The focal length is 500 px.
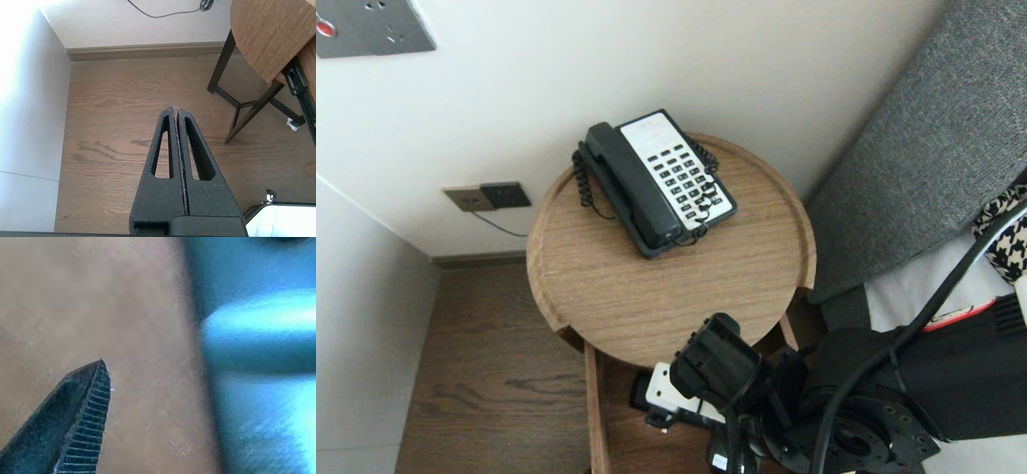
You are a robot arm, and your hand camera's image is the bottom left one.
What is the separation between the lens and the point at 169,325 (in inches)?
5.94

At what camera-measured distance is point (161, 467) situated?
7.09 inches

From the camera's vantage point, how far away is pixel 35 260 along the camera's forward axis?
0.482 ft

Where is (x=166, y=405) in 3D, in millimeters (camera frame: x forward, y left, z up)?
(166, -3, -16)

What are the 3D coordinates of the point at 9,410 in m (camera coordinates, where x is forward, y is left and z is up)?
(0.174, 0.048, -0.019)

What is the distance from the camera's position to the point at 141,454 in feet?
0.583

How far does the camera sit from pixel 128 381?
0.163 m

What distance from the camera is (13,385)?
16.8cm

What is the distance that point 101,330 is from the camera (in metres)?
0.155

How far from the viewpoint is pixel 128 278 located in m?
0.145

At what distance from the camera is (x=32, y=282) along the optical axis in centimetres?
15.0

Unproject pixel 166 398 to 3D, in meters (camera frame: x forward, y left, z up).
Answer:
(0.165, -0.003, -0.014)
